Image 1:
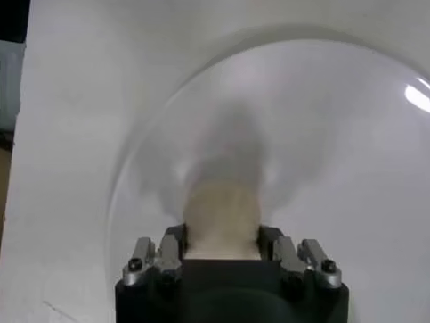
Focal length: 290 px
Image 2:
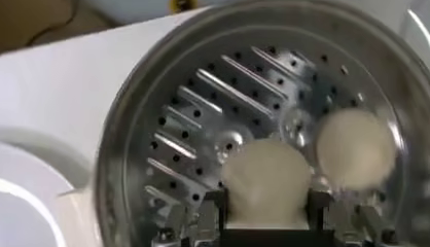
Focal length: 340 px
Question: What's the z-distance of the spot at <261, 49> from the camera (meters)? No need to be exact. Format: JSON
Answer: {"estimate_m": 0.33}

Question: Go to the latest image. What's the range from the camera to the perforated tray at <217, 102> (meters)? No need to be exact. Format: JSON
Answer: {"estimate_m": 0.32}

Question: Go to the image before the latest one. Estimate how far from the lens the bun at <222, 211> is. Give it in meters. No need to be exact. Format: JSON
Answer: {"estimate_m": 0.23}

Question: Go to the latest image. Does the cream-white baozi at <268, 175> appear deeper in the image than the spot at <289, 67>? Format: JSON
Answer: {"estimate": false}

